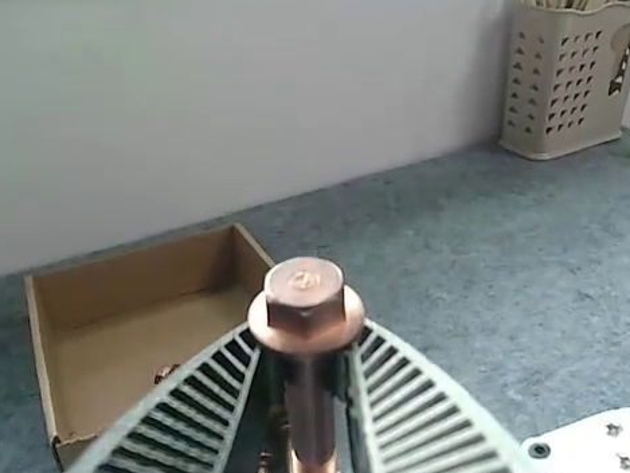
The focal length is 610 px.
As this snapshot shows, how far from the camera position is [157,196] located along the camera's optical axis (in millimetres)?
532

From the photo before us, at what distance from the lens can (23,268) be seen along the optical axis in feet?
1.645

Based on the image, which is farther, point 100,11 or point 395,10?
point 395,10

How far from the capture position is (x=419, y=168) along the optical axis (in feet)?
2.140

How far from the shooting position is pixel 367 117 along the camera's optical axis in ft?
1.986

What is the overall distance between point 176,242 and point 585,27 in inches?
17.77

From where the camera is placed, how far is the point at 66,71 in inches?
17.74

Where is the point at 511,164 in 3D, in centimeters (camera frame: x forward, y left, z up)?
(66.2, -21.4, 7.9)

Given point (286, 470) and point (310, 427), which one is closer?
point (310, 427)

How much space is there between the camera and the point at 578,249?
0.511 m

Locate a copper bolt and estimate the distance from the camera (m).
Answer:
(304,301), 0.113 m

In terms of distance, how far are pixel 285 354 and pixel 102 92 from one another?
412 mm

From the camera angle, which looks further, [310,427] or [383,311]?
[383,311]

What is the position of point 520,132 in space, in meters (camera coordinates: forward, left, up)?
(0.668, -0.227, 0.115)

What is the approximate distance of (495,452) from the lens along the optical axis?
84mm

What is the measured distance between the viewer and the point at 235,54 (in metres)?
0.509

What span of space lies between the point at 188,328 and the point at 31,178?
0.176 m

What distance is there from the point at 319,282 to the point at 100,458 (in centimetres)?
5.0
